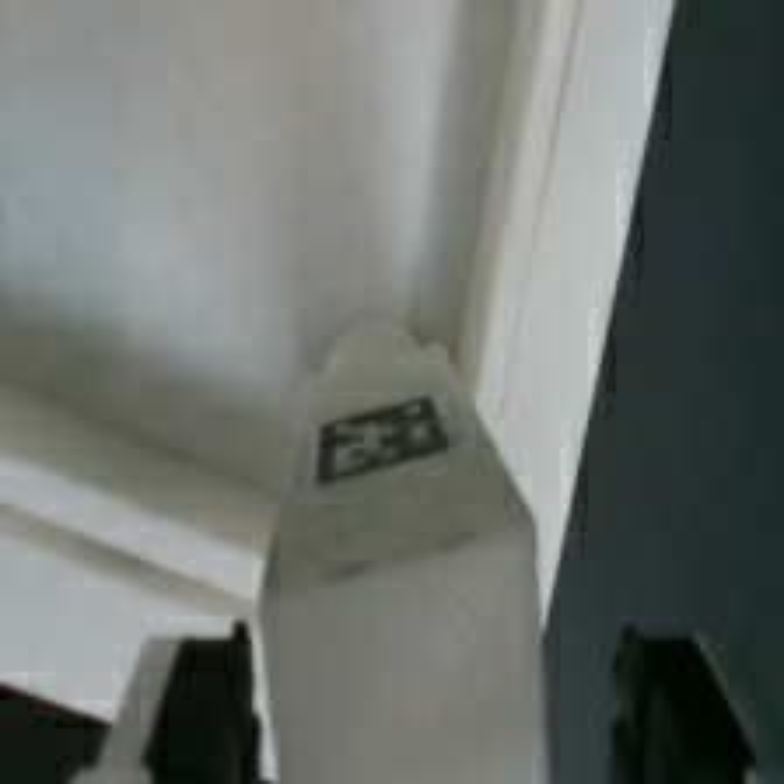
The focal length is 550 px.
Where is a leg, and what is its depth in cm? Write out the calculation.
Pixel: (393, 544)
Opposite edges: (271, 549), (533, 549)
Size in pixels = 533 - 271 = 262 px
True size: about 3.0 cm
Distance from the camera = focal length * true size / size in pixels = 550 * 3.0 / 262 = 6.3 cm
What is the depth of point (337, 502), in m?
0.072
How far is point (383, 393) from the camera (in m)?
0.104
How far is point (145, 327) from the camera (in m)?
0.142
